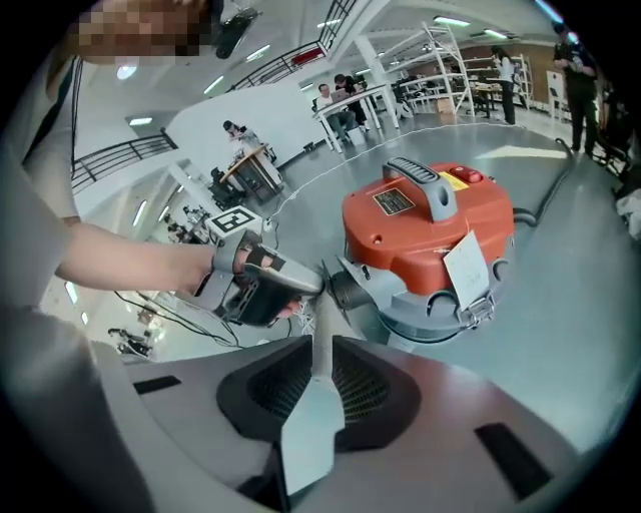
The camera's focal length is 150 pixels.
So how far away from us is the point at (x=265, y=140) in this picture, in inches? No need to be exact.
around 139 in
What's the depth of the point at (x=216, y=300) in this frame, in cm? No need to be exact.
around 14 cm
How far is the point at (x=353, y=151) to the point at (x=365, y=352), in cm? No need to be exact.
around 256 cm
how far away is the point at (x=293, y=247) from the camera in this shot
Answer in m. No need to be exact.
around 1.10 m
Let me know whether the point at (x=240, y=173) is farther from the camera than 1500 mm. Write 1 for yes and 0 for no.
1
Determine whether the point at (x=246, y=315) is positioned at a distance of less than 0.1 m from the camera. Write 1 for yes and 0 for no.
0
